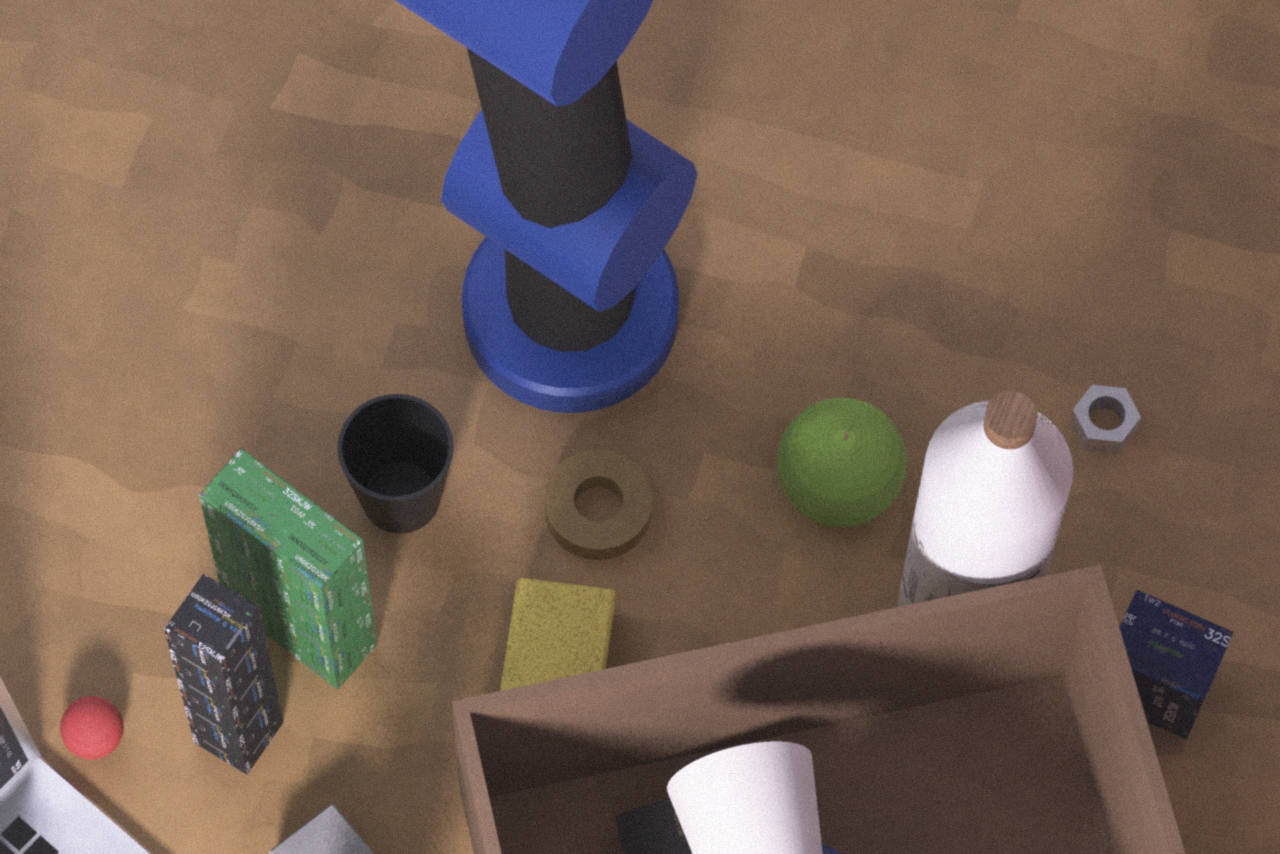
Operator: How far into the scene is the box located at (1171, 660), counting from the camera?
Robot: 257 cm.
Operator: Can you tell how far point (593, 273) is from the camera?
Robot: 251 cm.
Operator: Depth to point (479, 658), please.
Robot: 264 cm.
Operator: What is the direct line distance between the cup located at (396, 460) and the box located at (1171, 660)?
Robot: 52 cm.
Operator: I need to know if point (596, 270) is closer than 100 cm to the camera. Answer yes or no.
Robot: No.
